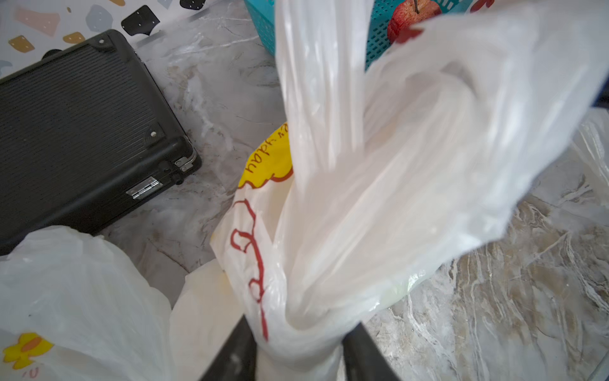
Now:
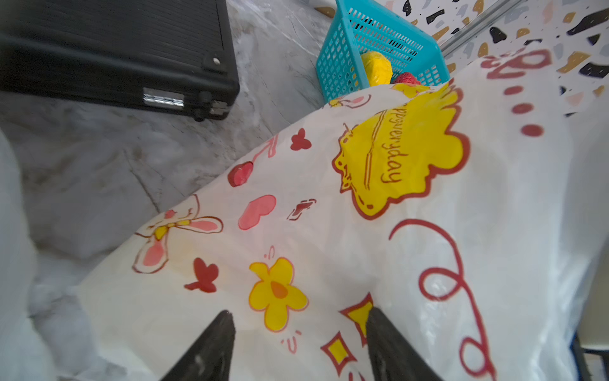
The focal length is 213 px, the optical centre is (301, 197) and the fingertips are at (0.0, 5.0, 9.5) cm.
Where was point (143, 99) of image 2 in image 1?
[133, 198]
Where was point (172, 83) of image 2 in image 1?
[136, 176]
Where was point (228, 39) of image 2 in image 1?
[159, 105]
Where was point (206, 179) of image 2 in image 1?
[209, 224]
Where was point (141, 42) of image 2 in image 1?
[106, 163]
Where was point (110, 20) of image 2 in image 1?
[80, 165]
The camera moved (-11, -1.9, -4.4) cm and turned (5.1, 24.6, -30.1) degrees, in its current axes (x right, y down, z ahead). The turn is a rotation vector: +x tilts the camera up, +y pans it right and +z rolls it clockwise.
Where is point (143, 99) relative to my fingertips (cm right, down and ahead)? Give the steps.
Same point in image 1: (133, 198)
Lens distortion: small
Without the rotation = (133, 198) rotated by (-5.1, -24.6, 30.1) degrees = (-60, 51)
Disparity in x = -60 − 143 = -203 px
Pixels from centre = -60 − 301 = -361 px
Depth = (focal length × move right − pixels from centre × move ahead) ÷ disparity = (213 × (-11) − (-361) × (-4.4)) ÷ (-203) = (-2343 − 1588.4) ÷ (-203) = -3931.4 ÷ (-203) = 19.4 cm
Right of the camera ≈ -14.3 cm
Down from the camera ≈ -8.4 cm
From the fingertips = (right, down, depth) − fingertips = (-14.3, -8.4, 19.4) − (0.0, 5.0, 9.5) = (-14.3, -13.4, 9.9) cm
Between the fingers? no
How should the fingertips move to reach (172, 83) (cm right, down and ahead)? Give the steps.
Same point in image 1: (136, 176)
Lens distortion: small
Without the rotation = (136, 176) rotated by (-5.1, -24.6, 30.1) degrees = (-26, 29)
Disparity in x = -26 − 172 = -198 px
Pixels from centre = -26 − 301 = -327 px
Depth = (focal length × move right − pixels from centre × move ahead) ÷ disparity = (213 × (-11) − (-327) × (-4.4)) ÷ (-198) = (-2343 − 1438.8) ÷ (-198) = -3781.8 ÷ (-198) = 19.1 cm
Right of the camera ≈ -11.5 cm
Down from the camera ≈ -9.6 cm
From the fingertips = (right, down, depth) − fingertips = (-11.5, -9.6, 19.1) − (0.0, 5.0, 9.5) = (-11.5, -14.6, 9.6) cm
Between the fingers? no
